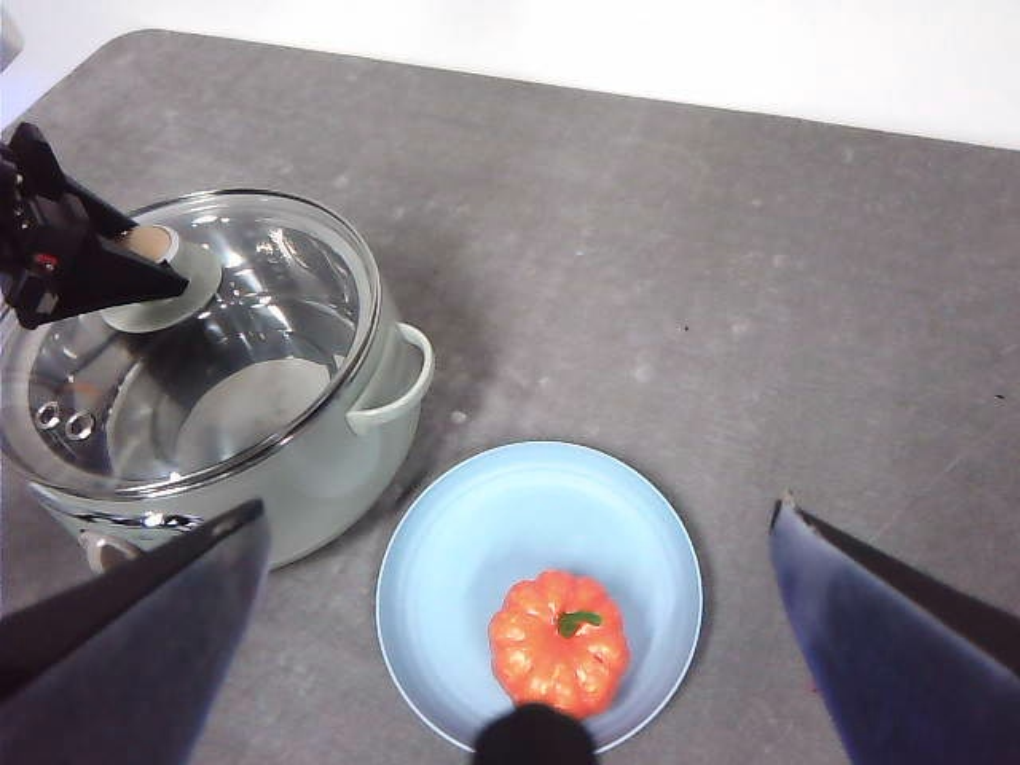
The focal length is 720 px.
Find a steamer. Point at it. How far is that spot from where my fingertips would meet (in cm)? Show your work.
Where the fingertips would meet: pixel (522, 518), depth ~ 13.4 cm
Steamer: pixel (345, 462), depth ~ 42.7 cm
Forward = object depth - fingertip depth = 42.7 - 13.4 = 29.3 cm
Right of the fingertips ~ -10.5 cm
Down from the fingertips ~ 2.3 cm
Distance = sqrt(forward**2 + right**2 + down**2) = sqrt(29.3**2 + (-10.5)**2 + 2.3**2) = 31.2 cm
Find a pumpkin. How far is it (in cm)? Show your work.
Location: (560, 641)
Edge pixels: (491, 623), (628, 659)
Size in the image = sqrt((628 - 491)**2 + (659 - 623)**2) = 142 px
True size ~ 7.7 cm
Depth = focal length * true size / size in the image = 720 * 7.7 / 142 = 39.0 cm
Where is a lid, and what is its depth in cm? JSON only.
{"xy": [271, 367], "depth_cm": 54.4}
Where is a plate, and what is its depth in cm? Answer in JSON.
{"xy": [480, 542], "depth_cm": 48.0}
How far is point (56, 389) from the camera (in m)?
0.45
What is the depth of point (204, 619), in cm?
10.5
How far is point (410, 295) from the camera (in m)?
0.61
